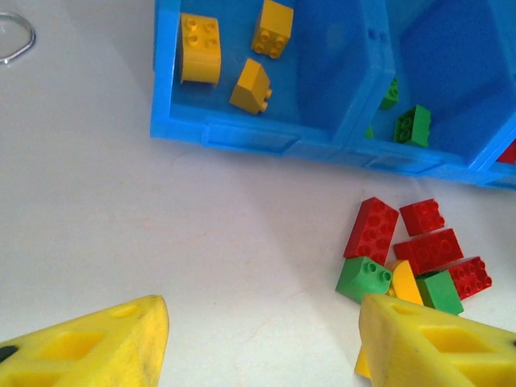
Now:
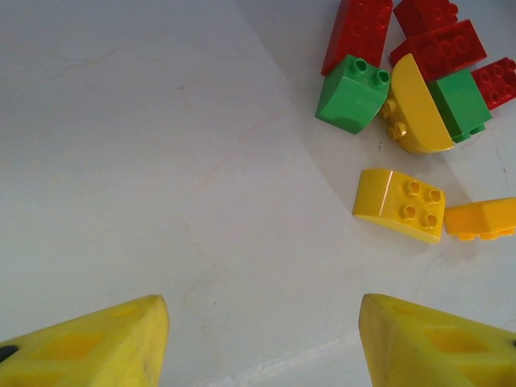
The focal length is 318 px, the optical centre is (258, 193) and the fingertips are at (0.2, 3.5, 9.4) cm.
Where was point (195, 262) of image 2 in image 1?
out of view
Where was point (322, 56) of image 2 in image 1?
[344, 243]
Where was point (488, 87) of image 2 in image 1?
[463, 281]
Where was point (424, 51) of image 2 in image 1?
[418, 250]
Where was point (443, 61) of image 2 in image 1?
[431, 259]
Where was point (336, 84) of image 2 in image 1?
[353, 276]
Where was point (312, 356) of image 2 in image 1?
out of view
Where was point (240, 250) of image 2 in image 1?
out of view
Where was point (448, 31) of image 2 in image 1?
[437, 235]
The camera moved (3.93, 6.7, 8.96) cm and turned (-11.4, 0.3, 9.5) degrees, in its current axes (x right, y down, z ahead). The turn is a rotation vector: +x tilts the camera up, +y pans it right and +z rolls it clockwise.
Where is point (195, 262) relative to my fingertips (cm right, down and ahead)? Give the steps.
Same point in image 1: out of view, so can't triangulate
Depth ≈ 17.0 cm
Right of the camera = (x - centre x) * depth / focal length = (195 - 258) * 17.0 / 318 = -3.4 cm
Down from the camera = (y - centre y) * depth / focal length = (262 - 193) * 17.0 / 318 = 3.7 cm
From the fingertips = (right, down, depth) - fingertips = (-3.4, 3.7, 17.0) - (0.2, 3.5, 9.4) = (-3.6, 0.2, 7.6) cm
Between the fingers? no
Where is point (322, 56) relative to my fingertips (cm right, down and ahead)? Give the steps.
Same point in image 1: (344, 243)
Lens distortion: small
Without the rotation = (344, 243) rotated by (11.4, -0.3, -9.5) degrees = (343, 165)
Parallax in y = 165 - 56 = 109 px
Pixels from centre = 165 - 193 = -28 px
Depth = (focal length * move down - pixels from centre * move ahead) / parallax = (318 * 6.7 - (-28) * 8.96) / 109 = (2130.6 - (-250.88)) / 109 = 2381.48 / 109 = 21.8 cm
Right of the camera = (x - centre x) * depth / focal length = (322 - 258) * 21.8 / 318 = 4.4 cm
Down from the camera = (y - centre y) * depth / focal length = (56 - 193) * 21.8 / 318 = -9.4 cm
From the fingertips = (right, down, depth) - fingertips = (4.4, -9.4, 21.8) - (0.2, 3.5, 9.4) = (4.2, -12.9, 12.4) cm
Between the fingers? no
